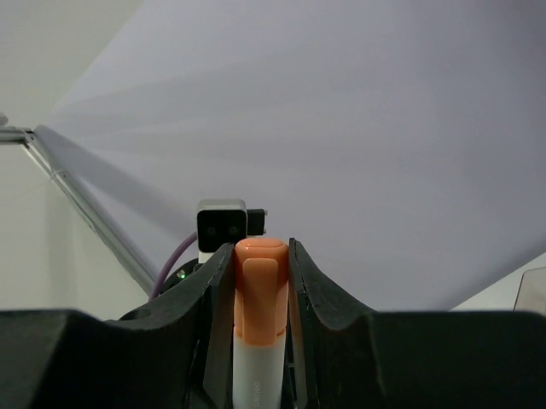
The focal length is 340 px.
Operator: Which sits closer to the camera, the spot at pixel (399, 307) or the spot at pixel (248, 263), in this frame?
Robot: It looks like the spot at pixel (248, 263) is nearer.
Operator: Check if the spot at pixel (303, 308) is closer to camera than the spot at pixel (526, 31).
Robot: yes
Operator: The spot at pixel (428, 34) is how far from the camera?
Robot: That's 0.61 meters.
